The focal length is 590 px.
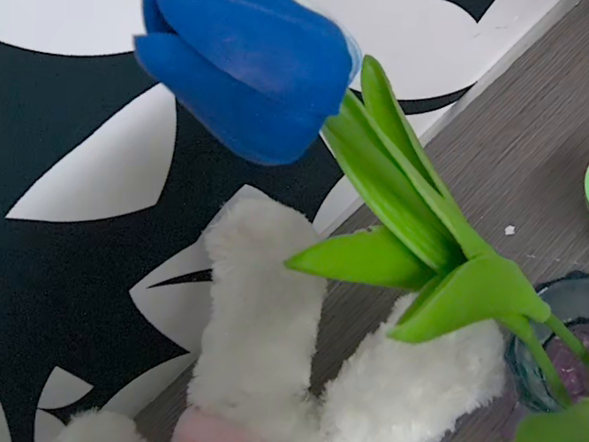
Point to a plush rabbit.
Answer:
(264, 378)

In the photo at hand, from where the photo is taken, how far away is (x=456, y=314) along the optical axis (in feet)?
0.665

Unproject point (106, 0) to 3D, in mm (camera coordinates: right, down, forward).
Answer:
(-95, -110, 330)

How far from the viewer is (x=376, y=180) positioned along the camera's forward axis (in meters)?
0.222

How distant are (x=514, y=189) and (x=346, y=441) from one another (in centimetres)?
21.2

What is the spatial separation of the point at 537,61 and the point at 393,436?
317 millimetres

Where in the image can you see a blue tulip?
(246,66)

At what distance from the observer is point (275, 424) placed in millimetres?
318

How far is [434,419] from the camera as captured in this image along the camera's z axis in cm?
29.6

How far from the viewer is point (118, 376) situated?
18.10 inches

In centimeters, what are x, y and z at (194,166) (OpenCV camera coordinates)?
(-6.1, -3.5, 40.7)

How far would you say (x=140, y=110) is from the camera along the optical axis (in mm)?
369

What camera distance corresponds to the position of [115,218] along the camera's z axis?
0.397 meters

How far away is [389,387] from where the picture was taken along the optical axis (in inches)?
11.77
